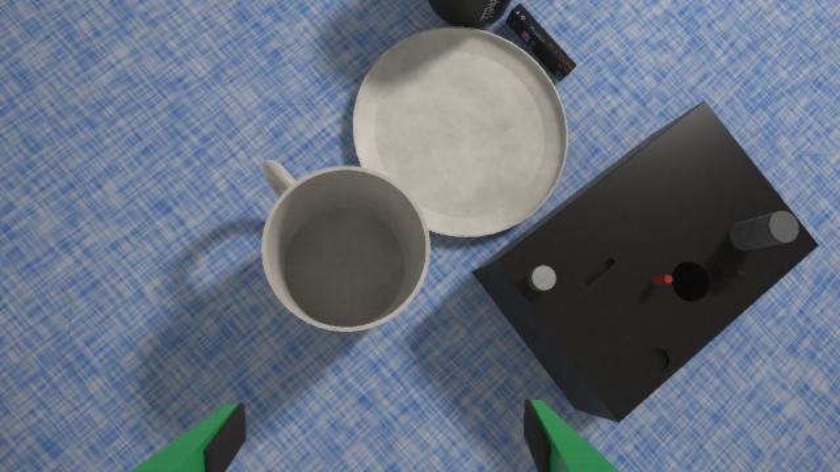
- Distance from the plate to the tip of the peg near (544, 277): 0.010 metres
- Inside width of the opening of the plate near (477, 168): 0.170 metres
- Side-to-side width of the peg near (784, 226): 0.021 metres
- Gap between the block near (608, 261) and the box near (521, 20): 0.081 metres
